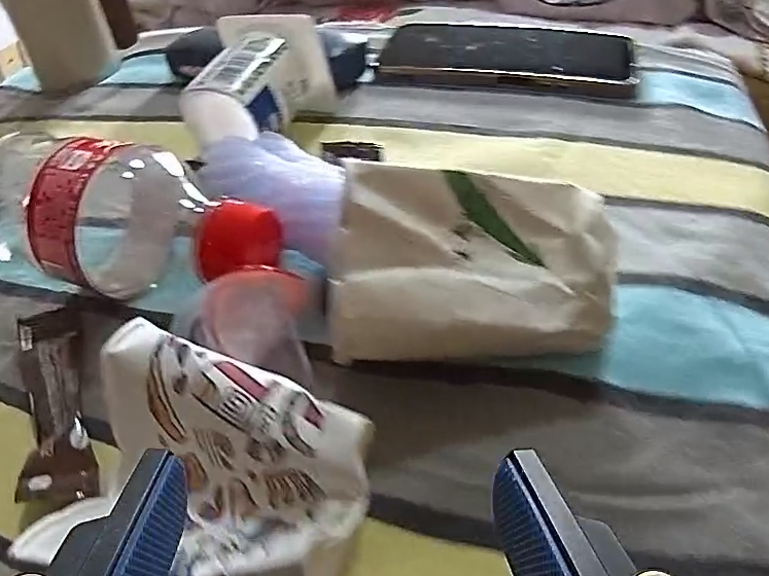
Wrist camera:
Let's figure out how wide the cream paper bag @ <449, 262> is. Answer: Around 5.2 centimeters, I'd say.
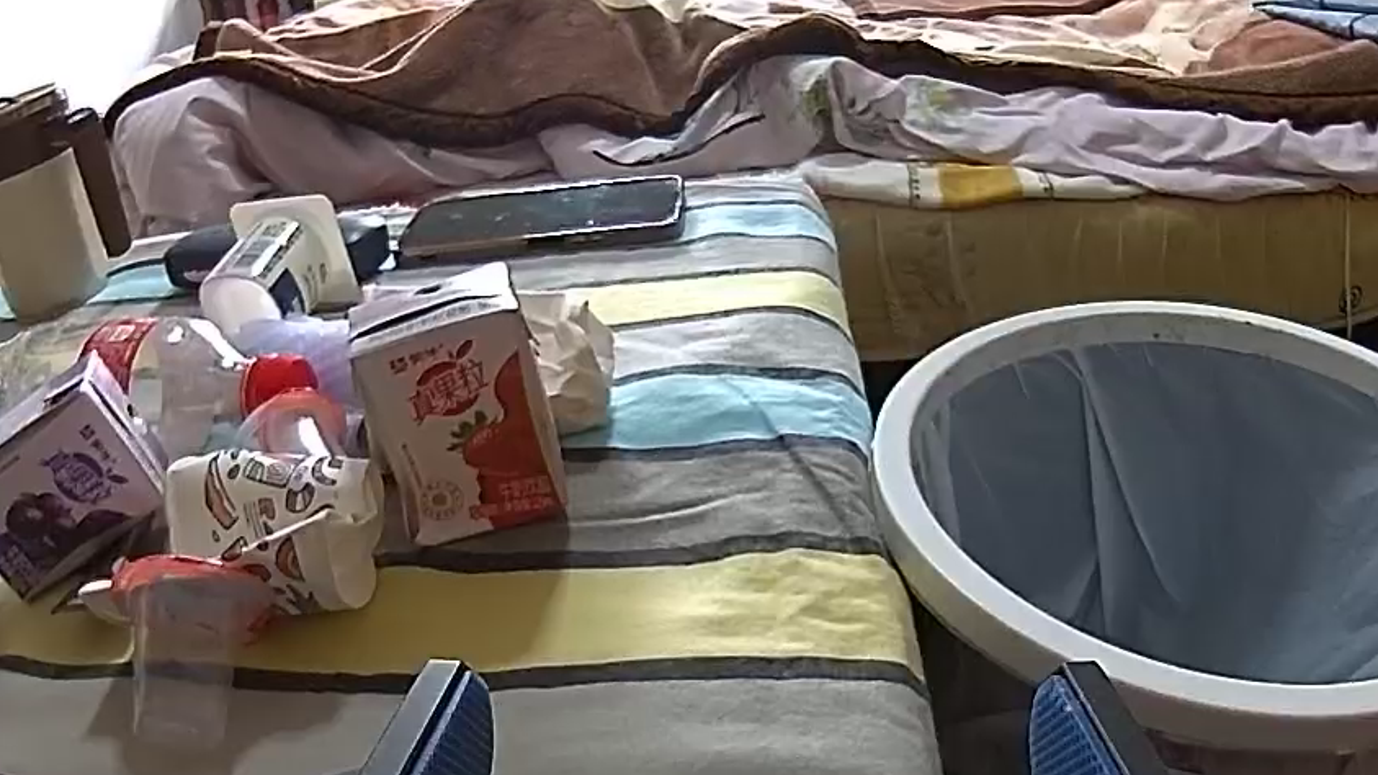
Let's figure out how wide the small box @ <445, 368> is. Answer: Around 5.2 centimeters, I'd say.
